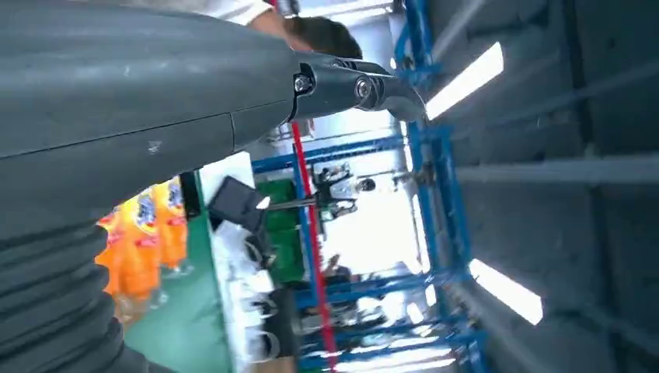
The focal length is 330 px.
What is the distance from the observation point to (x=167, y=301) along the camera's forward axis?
634 mm

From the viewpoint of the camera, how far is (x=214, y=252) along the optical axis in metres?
0.904
